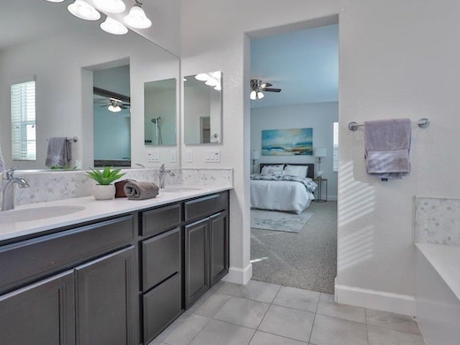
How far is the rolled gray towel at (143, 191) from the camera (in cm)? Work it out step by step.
Opposite edges: (123, 189), (158, 192)
Physical size ≈ 21.2 cm
Size in pixels = √((158 - 123)² + (192 - 189)²) = 35 px
Focal length ≈ 250 px
Distance = focal length · physical size / size in pixels = 250 · 21.2 / 35 = 151.4 cm
